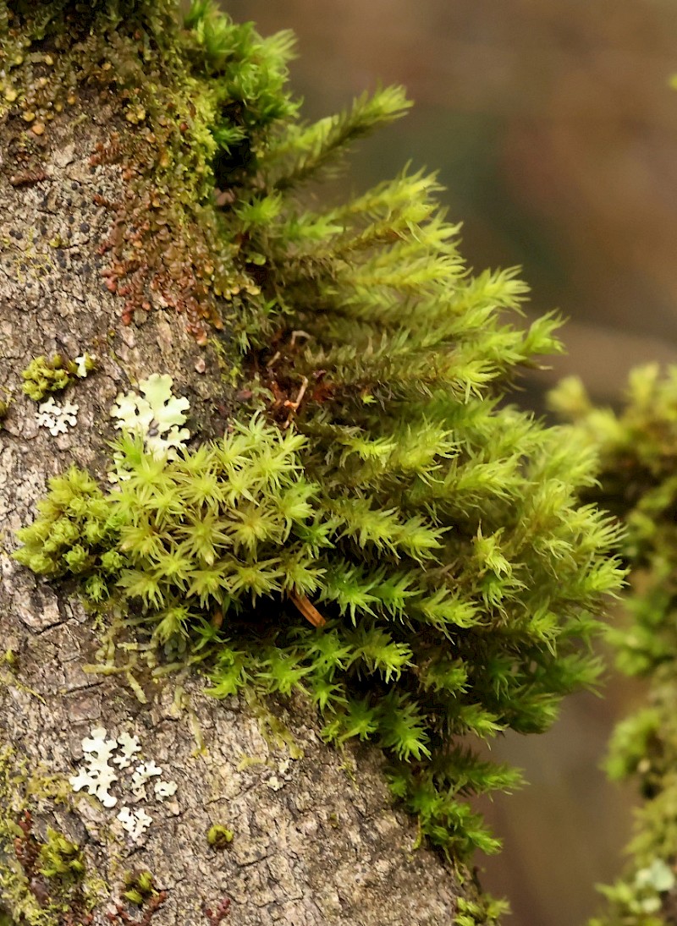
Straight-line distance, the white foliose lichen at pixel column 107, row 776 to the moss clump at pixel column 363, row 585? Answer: Roughly 1.1in
